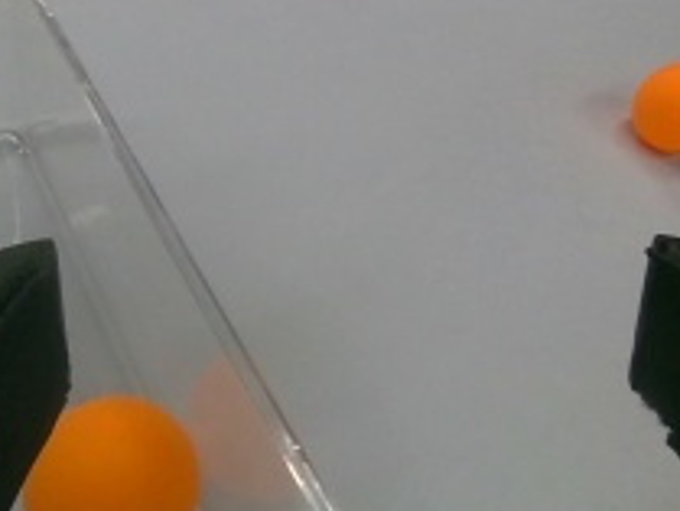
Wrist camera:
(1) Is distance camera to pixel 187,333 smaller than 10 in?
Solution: Yes
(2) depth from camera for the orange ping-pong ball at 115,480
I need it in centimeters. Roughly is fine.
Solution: 15 cm
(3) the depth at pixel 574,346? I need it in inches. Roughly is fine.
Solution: 10 in
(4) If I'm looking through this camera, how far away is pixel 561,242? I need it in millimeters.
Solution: 288 mm
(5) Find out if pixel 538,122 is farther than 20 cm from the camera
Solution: Yes
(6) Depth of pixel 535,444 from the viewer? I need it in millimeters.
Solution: 229 mm
